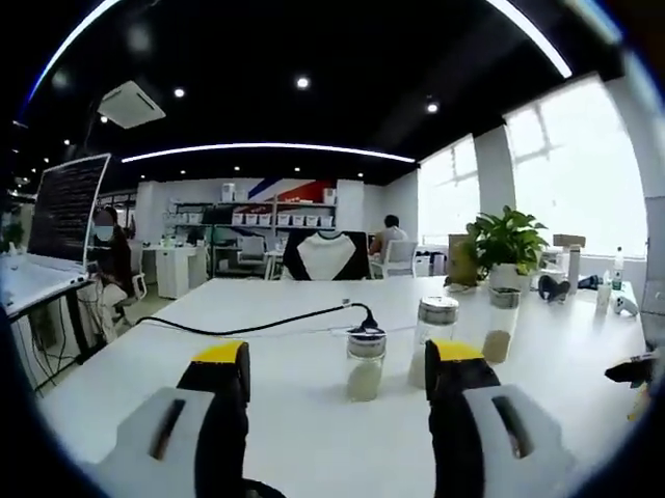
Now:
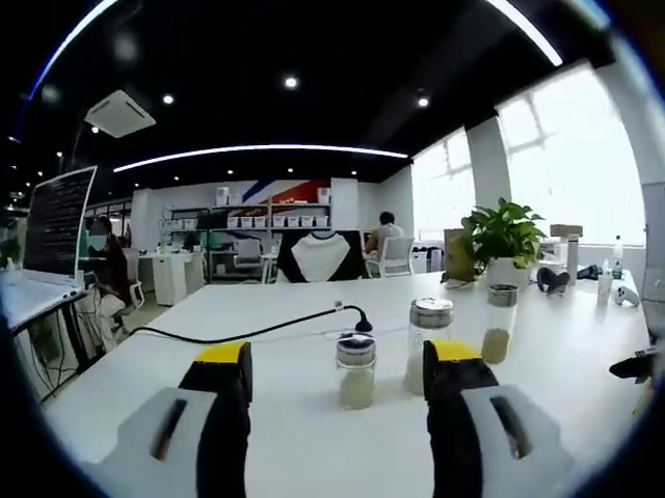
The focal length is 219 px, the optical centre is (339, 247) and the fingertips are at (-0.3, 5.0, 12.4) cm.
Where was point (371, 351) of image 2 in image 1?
[382, 343]
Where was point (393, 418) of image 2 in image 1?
[397, 412]
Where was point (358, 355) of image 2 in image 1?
[369, 346]
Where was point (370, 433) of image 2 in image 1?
[376, 424]
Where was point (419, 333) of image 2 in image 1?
[426, 330]
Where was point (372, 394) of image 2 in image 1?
[377, 388]
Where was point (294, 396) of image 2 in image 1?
[301, 389]
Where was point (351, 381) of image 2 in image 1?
[360, 374]
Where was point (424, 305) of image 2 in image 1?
[431, 302]
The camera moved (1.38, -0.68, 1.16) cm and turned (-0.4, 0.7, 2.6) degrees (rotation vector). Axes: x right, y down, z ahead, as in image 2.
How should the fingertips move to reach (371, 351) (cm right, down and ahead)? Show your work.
In image 1: (382, 343)
Lens distortion: too large to triangulate
Depth: about 21.1 cm
Right of the camera: about 3.3 cm
Down from the camera: about 10.9 cm
Offset = (right, down, depth) - fingertips = (3.3, 10.9, 21.1) - (-0.3, 5.0, 12.4) = (3.6, 5.9, 8.7) cm
Would the fingertips close on that exact spot? no
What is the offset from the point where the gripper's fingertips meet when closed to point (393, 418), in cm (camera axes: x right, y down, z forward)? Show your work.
In image 1: (397, 412)
Lens distortion: too large to triangulate
Depth: about 18.5 cm
Right of the camera: about 6.0 cm
Down from the camera: about 19.3 cm
Offset = (right, down, depth) - fingertips = (6.0, 19.3, 18.5) - (-0.3, 5.0, 12.4) = (6.3, 14.3, 6.1) cm
Would the fingertips close on that exact spot? no
